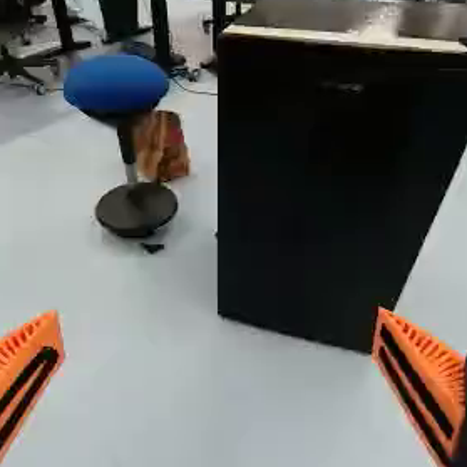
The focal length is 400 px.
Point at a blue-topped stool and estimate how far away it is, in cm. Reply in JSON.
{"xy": [118, 87], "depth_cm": 109.9}
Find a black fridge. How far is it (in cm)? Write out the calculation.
Location: (330, 176)
Edge pixels: (217, 163), (449, 182)
Span in pixels = √((449 − 217)² + (182 − 163)²) = 233 px
Real span ≈ 44.6 cm
Depth = focal length × real span ÷ span in pixels = 400 × 44.6 ÷ 233 = 76.6 cm
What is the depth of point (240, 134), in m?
0.799
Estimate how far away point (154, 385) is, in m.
1.023
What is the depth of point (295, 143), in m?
0.772
